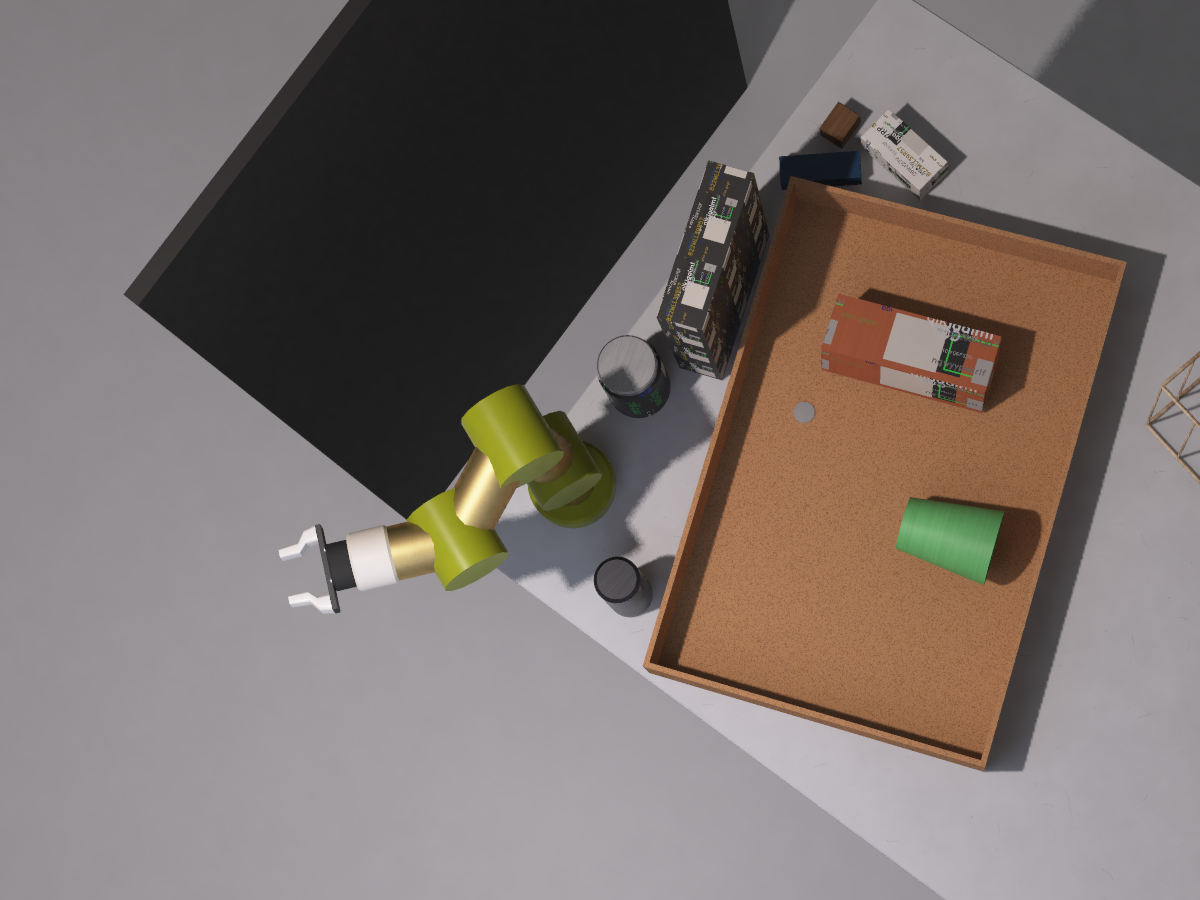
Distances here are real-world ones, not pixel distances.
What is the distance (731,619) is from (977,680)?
0.956 feet

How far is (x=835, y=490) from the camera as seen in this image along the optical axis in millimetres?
2989

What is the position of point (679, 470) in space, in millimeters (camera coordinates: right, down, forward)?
(94, 24, 3021)

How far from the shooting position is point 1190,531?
9.611ft

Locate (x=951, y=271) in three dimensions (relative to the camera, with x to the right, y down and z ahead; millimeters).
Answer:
(416, -211, 3021)

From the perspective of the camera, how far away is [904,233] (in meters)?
3.037

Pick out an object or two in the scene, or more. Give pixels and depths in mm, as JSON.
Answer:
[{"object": "box", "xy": [714, 270], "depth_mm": 2798}]

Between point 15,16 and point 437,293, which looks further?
point 15,16

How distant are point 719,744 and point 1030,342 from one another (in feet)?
3.587

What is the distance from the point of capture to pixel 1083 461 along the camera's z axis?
2.961 metres

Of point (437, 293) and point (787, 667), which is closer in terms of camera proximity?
point (787, 667)

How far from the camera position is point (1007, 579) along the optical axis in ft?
9.657

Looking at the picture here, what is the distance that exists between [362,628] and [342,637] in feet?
0.113

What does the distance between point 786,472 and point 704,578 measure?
158 millimetres

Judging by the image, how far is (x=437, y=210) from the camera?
3189mm

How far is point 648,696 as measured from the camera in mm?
3895

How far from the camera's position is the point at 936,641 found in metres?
2.941
